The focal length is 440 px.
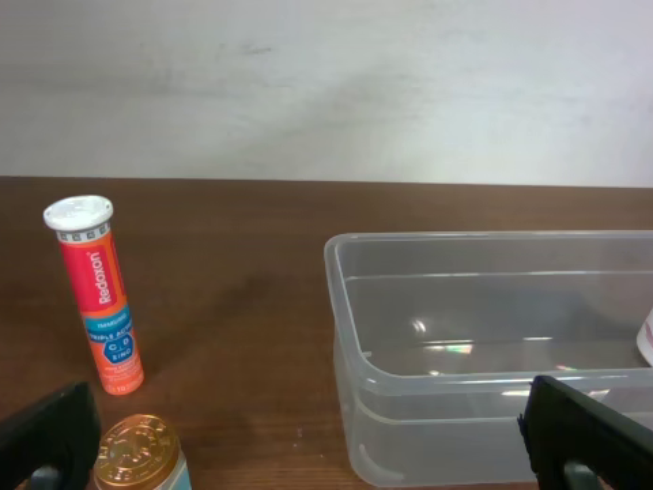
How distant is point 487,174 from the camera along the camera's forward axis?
2.120 ft

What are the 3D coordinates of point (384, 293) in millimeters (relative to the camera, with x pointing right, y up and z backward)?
(42, -35, -326)

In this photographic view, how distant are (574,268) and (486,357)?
94 mm

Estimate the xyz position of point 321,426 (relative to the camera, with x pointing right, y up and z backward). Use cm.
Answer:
(-0.3, -11.8, -28.6)

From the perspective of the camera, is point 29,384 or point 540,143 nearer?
point 29,384

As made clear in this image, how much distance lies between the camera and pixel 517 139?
0.622 metres

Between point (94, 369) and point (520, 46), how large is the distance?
1.937 ft

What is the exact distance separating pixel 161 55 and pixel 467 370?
0.495 meters

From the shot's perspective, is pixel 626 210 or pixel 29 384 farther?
pixel 626 210

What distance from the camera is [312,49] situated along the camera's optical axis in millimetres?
546

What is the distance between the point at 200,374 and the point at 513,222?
41.7 cm

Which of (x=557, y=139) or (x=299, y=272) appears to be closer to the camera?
(x=299, y=272)

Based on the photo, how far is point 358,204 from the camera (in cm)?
57.2

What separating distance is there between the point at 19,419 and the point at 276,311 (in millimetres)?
312

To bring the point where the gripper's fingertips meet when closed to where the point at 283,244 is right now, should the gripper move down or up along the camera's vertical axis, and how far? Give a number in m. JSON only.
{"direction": "up", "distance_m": 0.035}

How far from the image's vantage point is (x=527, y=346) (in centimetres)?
36.1

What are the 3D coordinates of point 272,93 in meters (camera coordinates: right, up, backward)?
(-0.070, 0.195, -0.568)

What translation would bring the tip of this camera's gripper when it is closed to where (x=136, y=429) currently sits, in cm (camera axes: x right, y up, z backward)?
(-9.2, -5.9, -12.3)

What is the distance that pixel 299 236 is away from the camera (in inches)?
19.52

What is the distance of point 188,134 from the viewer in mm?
587

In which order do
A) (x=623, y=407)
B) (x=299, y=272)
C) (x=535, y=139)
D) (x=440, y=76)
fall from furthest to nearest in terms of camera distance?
(x=535, y=139) > (x=440, y=76) > (x=299, y=272) > (x=623, y=407)

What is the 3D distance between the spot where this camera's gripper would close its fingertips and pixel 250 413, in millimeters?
217

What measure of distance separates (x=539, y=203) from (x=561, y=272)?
1.000ft

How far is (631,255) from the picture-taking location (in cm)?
32.8

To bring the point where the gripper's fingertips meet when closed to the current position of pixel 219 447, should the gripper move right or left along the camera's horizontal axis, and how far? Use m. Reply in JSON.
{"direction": "left", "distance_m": 0.063}

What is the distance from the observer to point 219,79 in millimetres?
556

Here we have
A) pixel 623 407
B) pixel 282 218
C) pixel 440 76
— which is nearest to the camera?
pixel 623 407
